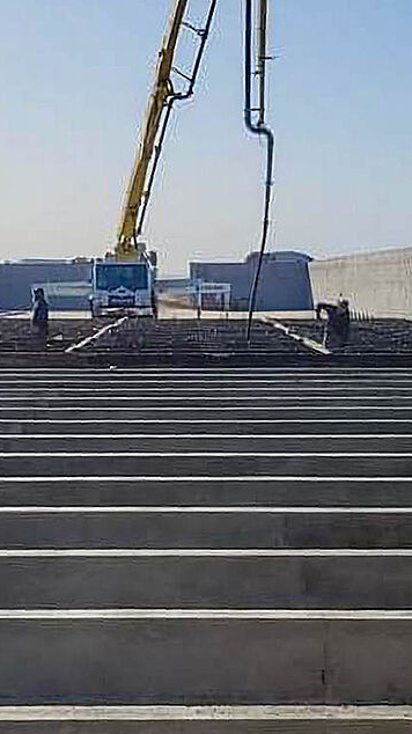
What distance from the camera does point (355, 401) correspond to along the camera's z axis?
37.1 ft

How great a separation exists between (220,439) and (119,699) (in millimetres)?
3883

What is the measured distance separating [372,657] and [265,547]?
5.58 feet

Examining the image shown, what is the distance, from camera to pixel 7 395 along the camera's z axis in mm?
11806

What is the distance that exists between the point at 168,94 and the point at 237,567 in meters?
29.8

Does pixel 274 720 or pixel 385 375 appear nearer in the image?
pixel 274 720

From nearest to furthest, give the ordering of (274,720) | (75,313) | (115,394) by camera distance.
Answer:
1. (274,720)
2. (115,394)
3. (75,313)

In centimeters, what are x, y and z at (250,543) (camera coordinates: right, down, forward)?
(26, 103, 675)

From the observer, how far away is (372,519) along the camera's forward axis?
22.3 ft

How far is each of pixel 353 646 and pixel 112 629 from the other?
108cm

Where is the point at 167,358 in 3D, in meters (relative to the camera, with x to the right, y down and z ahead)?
(-0.51, -0.10, 15.13)

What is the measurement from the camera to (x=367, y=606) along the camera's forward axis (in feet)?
19.5

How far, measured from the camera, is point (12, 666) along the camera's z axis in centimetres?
513

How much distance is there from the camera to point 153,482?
761 cm

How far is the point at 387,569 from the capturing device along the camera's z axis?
19.5 feet

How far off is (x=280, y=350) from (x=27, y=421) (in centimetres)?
903

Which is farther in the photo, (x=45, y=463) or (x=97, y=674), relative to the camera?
(x=45, y=463)

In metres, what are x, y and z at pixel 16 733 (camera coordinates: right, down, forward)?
(-0.73, 1.42, 4.37)

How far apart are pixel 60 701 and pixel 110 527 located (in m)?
1.79

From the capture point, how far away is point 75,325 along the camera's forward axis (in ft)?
97.0

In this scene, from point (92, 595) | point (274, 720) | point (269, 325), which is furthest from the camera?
point (269, 325)

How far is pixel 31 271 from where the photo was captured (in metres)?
60.8

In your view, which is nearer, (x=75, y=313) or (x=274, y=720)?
(x=274, y=720)
